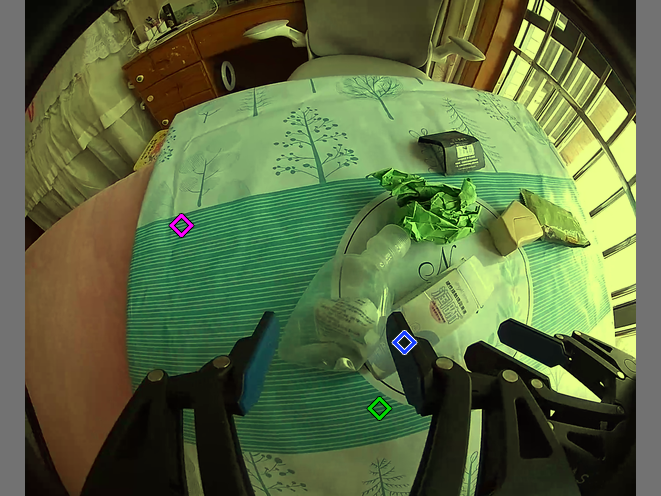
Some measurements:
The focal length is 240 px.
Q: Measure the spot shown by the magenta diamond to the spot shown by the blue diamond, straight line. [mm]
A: 224mm
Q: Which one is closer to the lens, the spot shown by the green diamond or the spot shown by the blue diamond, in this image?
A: the spot shown by the blue diamond
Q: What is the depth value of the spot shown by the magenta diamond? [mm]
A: 203mm
